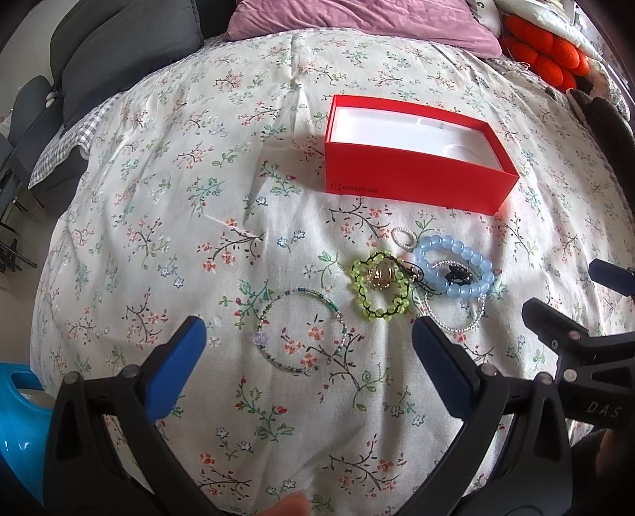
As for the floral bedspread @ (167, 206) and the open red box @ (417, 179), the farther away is the floral bedspread.
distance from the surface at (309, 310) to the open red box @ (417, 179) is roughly 5.4 inches
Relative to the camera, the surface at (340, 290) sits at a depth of 7.0 inches.
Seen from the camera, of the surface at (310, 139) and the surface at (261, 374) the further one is the surface at (310, 139).
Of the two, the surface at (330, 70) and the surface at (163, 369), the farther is the surface at (330, 70).
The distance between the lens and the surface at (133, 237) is 8.6 inches.
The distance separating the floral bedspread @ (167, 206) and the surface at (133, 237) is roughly 2.0 inches.
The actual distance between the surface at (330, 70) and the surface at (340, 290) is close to 13.9 inches.
